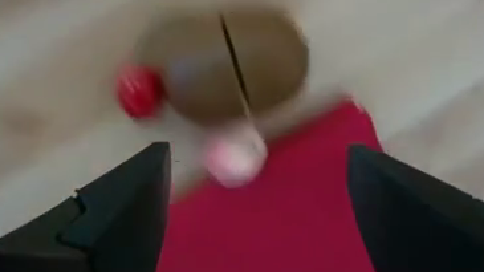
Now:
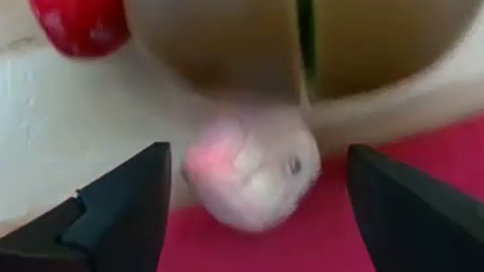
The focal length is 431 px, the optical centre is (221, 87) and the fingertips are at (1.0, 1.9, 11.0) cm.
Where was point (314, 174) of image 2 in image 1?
[264, 149]
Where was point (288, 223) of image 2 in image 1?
[260, 176]
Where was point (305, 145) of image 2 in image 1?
[255, 135]
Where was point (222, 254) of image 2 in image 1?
[229, 205]
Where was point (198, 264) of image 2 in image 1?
[218, 213]
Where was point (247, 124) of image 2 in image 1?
[230, 135]
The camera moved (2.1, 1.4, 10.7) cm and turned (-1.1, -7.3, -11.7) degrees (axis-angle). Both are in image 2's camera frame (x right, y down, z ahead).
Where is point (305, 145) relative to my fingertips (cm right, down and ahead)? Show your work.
Same point in image 1: (255, 135)
Lens distortion: small
With the camera's turn undone = (255, 135) rotated by (1.1, 7.3, 11.7) degrees = (301, 139)
Disparity in y = 139 - 145 = -6 px, too small to triangulate
Depth: about 9.9 cm
Right of the camera = (x - centre x) * depth / focal length = (305 - 221) * 9.9 / 431 = 1.9 cm
Down from the camera = (y - centre y) * depth / focal length = (145 - 87) * 9.9 / 431 = 1.3 cm
From the fingertips = (right, down, depth) - fingertips = (1.9, 1.3, 9.9) - (1.0, 1.9, 11.0) = (0.9, -0.6, -1.1) cm
Between the fingers? yes
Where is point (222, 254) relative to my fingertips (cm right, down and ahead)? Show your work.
Same point in image 1: (229, 205)
Lens distortion: small
With the camera's turn undone = (229, 205) rotated by (1.1, 7.3, 11.7) degrees = (260, 202)
Disparity in y = 202 - 254 = -52 px
Pixels from centre = 202 - 87 = 115 px
Depth = (focal length * move down - pixels from centre * move ahead) / disparity = (431 * 1.4 - 115 * 10.7) / (-52) = (603.4 - 1230.5) / (-52) = -627.1 / (-52) = 12.1 cm
Right of the camera = (x - centre x) * depth / focal length = (222 - 221) * 12.1 / 431 = 0.0 cm
Down from the camera = (y - centre y) * depth / focal length = (254 - 87) * 12.1 / 431 = 4.7 cm
From the fingertips = (right, down, depth) - fingertips = (0.0, 4.7, 12.1) - (1.0, 1.9, 11.0) = (-1.0, 2.8, 1.1) cm
Between the fingers? no
